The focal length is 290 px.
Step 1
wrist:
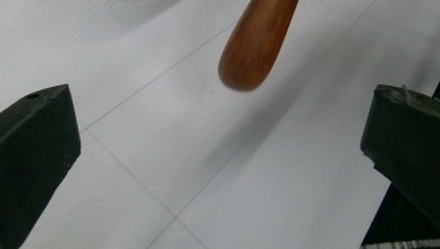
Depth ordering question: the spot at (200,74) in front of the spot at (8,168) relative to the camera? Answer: no
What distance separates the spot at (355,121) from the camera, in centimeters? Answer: Its depth is about 26.8 centimeters.
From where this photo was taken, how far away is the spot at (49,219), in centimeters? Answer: Roughly 17.2 centimeters.
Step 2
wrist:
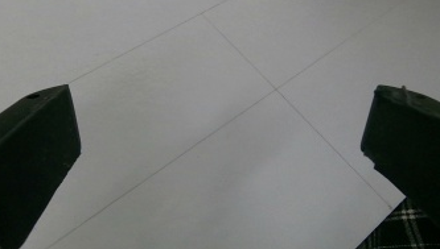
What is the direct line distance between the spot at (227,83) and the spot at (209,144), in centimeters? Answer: 5.0 centimeters or so.
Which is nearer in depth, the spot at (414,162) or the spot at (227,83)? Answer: It looks like the spot at (414,162) is nearer.
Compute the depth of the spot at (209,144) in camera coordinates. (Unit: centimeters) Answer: Estimated at 19.3 centimeters.
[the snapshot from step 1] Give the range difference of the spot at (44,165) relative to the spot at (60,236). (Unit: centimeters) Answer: Something like -9.9 centimeters.
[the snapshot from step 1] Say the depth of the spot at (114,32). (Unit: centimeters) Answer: The depth is 25.9 centimeters.
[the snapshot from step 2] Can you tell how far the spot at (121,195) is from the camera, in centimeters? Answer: Roughly 17.3 centimeters from the viewpoint.
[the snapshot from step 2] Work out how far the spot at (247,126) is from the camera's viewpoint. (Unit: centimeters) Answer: Approximately 20.2 centimeters.
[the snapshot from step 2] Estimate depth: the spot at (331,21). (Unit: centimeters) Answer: About 25.1 centimeters.
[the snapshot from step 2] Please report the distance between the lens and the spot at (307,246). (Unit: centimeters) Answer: Roughly 17.3 centimeters.
